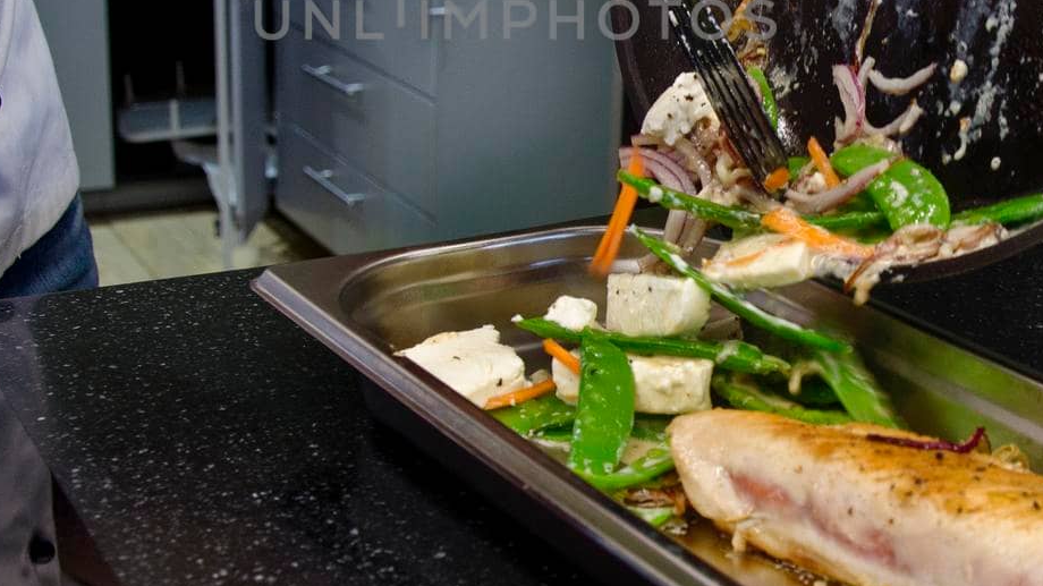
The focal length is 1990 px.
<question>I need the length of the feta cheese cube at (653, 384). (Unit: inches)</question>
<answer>Maybe 2.3in.</answer>
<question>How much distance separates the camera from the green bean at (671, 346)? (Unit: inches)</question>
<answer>It's 29.2in away.</answer>
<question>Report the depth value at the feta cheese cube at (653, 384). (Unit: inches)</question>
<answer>I'd estimate 28.9in.</answer>
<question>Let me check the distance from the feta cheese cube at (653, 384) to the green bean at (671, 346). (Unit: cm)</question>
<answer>Close to 1.7cm.</answer>
